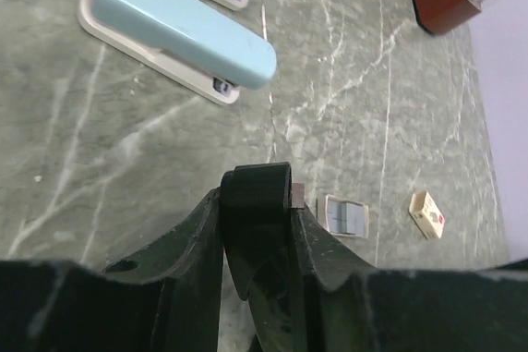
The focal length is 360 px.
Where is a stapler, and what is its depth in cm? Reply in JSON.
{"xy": [133, 9], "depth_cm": 17.3}
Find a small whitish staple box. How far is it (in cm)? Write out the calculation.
Position in the image: (425, 212)
Edges: (414, 194), (440, 237)
Size in the image = √((440 − 414)² + (237 − 194)²) = 50 px
Physical size ≈ 5.8 cm
Distance from the camera = focal length × physical size ÷ size in the image = 360 × 5.8 ÷ 50 = 41.8 cm
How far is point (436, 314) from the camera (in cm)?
3.1
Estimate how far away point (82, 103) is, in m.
0.185
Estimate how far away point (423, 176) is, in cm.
45.8
